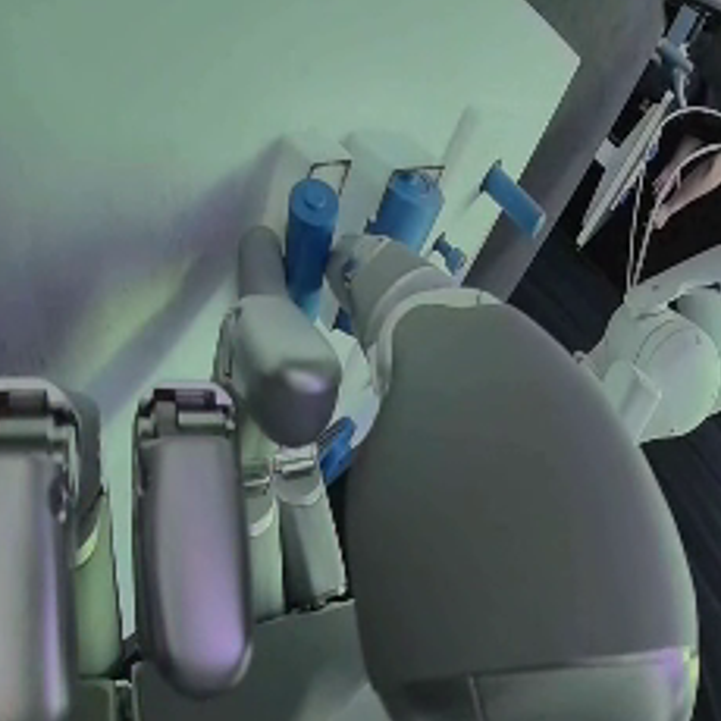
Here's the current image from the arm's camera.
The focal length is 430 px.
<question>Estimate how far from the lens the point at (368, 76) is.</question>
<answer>0.132 m</answer>
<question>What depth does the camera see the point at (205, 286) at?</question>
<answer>0.134 m</answer>
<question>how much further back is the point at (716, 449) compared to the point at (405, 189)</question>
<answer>1.761 m</answer>
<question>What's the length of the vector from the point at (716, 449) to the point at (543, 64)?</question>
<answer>2.611 m</answer>
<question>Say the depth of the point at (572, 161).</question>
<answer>0.478 m</answer>
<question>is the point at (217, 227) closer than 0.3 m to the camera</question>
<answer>yep</answer>
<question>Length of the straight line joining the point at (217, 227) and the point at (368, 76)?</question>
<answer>0.065 m</answer>
